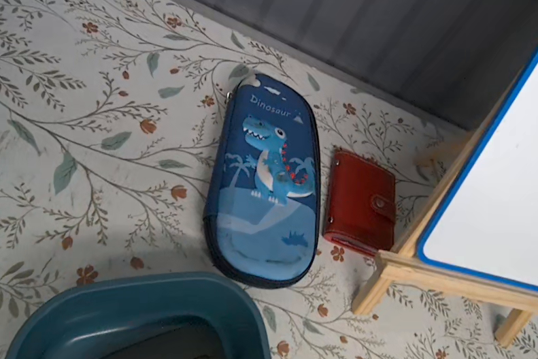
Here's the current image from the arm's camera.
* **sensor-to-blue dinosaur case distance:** 43.8 cm
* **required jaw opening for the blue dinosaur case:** 10.6 cm
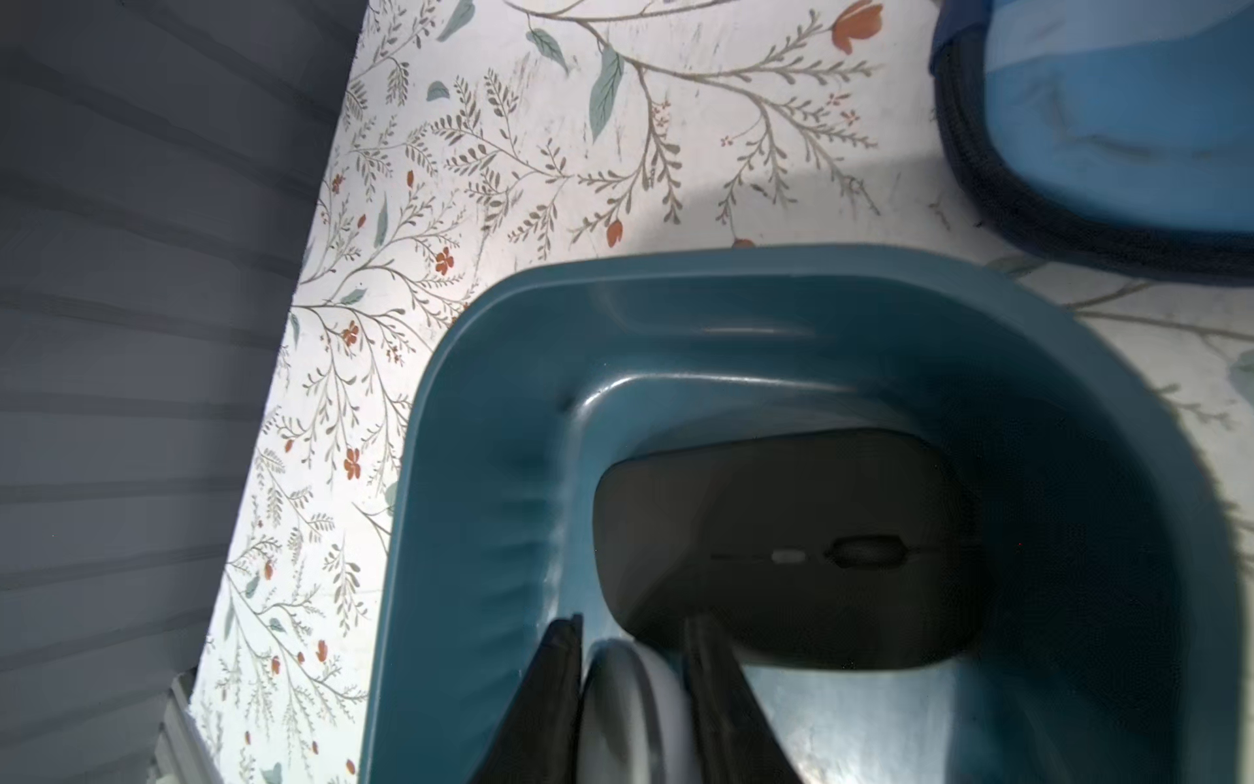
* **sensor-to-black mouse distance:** 11.3 cm
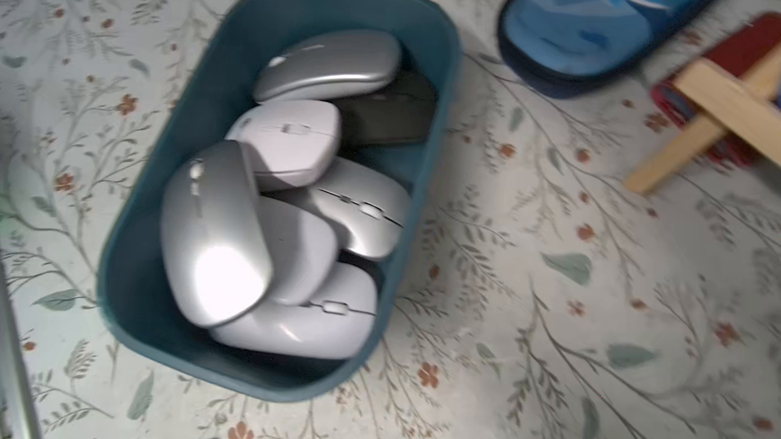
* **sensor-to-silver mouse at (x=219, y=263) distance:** 19.6 cm
